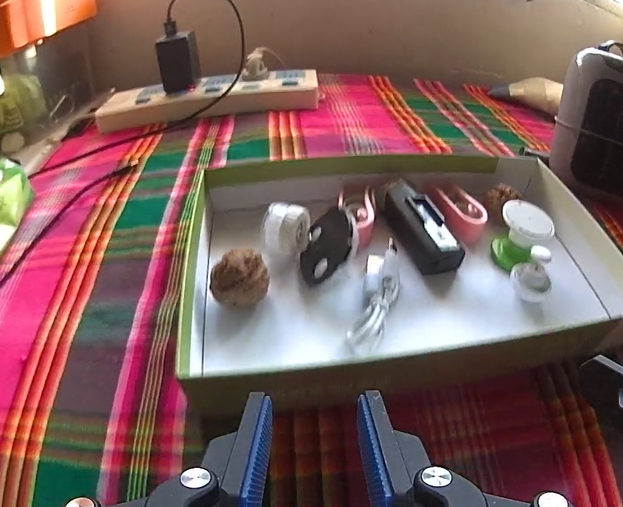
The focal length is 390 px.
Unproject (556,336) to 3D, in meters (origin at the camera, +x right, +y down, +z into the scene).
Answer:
(0.107, 0.033, 0.143)

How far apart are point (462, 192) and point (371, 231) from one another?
2.85 inches

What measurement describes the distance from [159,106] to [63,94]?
0.21 metres

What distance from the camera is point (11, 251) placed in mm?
236

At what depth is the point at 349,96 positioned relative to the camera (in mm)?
430

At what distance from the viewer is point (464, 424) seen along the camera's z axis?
14.6cm

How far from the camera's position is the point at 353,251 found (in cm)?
19.9

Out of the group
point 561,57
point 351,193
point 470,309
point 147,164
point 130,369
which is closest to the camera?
point 130,369

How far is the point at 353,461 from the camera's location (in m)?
0.14

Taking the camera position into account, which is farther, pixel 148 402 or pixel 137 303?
pixel 137 303

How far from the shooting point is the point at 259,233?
0.24 meters

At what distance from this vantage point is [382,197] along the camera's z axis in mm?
242

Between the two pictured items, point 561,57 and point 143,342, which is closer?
point 143,342

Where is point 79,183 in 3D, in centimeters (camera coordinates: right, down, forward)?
(-20.8, -7.0, 30.3)

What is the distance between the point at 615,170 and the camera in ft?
0.82

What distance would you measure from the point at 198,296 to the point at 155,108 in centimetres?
29.1

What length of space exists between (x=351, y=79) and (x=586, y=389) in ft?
1.54

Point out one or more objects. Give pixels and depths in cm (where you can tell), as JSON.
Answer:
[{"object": "grey heater", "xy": [615, 128], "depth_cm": 23.3}, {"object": "power strip", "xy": [212, 93], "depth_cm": 38.1}, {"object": "walnut", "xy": [240, 277], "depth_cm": 17.5}, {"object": "white cable", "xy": [376, 304]}, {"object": "orange tray", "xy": [11, 21]}, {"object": "white cap", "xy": [286, 226], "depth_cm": 20.4}]
